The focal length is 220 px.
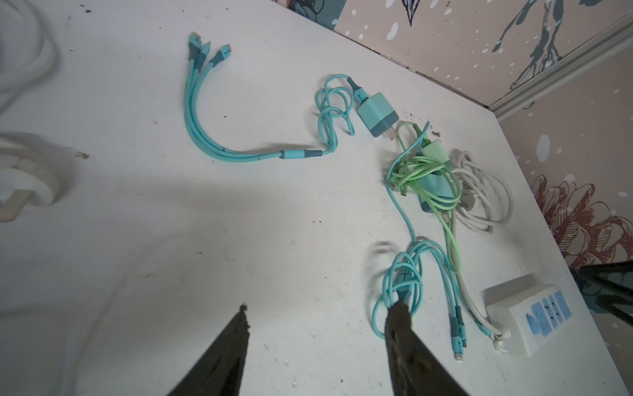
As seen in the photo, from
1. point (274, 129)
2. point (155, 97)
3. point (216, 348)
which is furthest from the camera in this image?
point (274, 129)

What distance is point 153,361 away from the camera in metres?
0.129

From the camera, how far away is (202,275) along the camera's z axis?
0.156 metres

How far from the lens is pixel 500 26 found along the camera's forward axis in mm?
452

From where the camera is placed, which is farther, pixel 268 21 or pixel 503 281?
pixel 503 281

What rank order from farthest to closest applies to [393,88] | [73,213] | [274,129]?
[393,88], [274,129], [73,213]

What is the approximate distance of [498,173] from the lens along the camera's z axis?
482 mm

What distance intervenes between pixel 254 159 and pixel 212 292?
102 mm

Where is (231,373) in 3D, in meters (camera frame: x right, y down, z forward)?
(-0.029, 0.059, 0.078)

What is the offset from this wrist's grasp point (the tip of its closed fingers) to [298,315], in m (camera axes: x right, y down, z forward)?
(-0.013, 0.040, 0.083)

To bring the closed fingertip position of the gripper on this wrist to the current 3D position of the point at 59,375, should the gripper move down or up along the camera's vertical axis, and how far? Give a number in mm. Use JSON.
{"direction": "down", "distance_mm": 35}

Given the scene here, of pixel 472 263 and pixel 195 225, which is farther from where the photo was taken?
pixel 472 263

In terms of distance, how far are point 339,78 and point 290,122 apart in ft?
0.419

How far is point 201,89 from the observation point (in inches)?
8.21

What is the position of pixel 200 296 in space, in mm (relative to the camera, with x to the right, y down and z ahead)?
(-78, 65, 151)

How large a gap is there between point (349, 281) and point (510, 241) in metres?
0.364

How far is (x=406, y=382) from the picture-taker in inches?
2.93

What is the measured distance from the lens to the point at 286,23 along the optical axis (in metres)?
0.308

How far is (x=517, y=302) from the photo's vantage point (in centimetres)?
29.4

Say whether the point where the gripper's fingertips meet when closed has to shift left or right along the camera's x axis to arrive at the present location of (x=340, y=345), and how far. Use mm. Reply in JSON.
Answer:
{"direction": "right", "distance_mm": 22}

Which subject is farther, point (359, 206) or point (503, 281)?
point (503, 281)

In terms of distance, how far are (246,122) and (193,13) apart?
0.131m

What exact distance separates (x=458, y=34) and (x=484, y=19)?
46mm

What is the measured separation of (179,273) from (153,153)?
0.286 ft

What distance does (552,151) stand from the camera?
56.1 cm

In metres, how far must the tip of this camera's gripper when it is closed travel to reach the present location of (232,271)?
0.094

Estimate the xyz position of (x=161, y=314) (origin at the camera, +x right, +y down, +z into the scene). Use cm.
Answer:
(-9.6, 7.0, 13.8)
